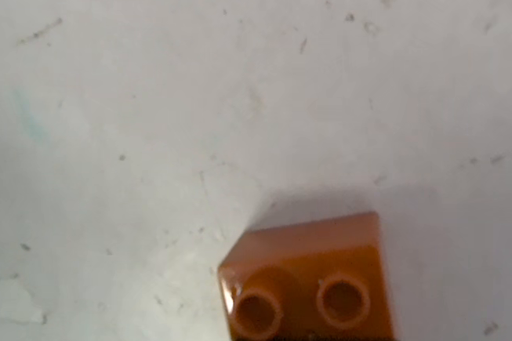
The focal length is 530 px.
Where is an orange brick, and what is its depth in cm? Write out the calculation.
Location: (299, 275)
Edges: (222, 296), (383, 275)
Size in pixels = √((383 − 222)² + (296 − 275)²) = 162 px
Physical size ≈ 2.9 cm
Distance = focal length × physical size / size in pixels = 530 × 2.9 / 162 = 9.5 cm
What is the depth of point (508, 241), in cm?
10.9
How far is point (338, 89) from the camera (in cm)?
10.9
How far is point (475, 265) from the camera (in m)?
0.11
